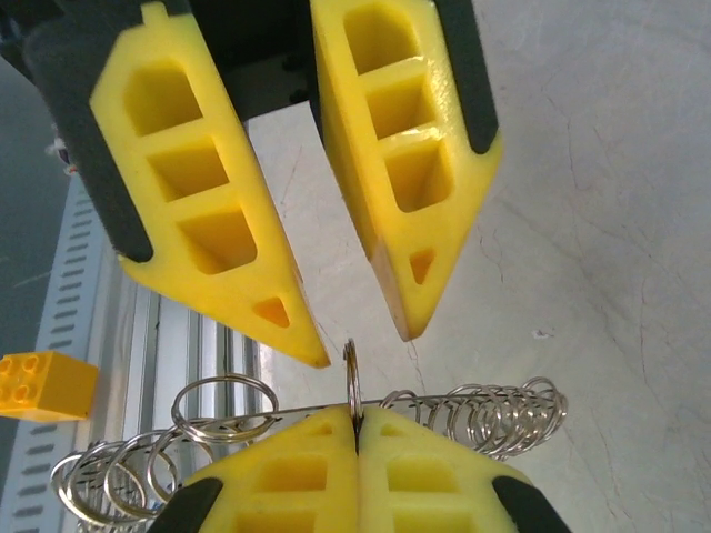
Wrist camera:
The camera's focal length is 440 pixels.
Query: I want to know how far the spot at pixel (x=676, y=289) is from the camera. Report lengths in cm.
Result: 24.1
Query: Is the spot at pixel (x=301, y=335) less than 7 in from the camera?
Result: yes
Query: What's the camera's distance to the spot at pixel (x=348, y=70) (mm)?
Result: 71
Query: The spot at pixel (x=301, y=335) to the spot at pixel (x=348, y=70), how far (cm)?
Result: 4.6
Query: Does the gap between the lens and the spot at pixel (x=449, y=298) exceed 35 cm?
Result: no
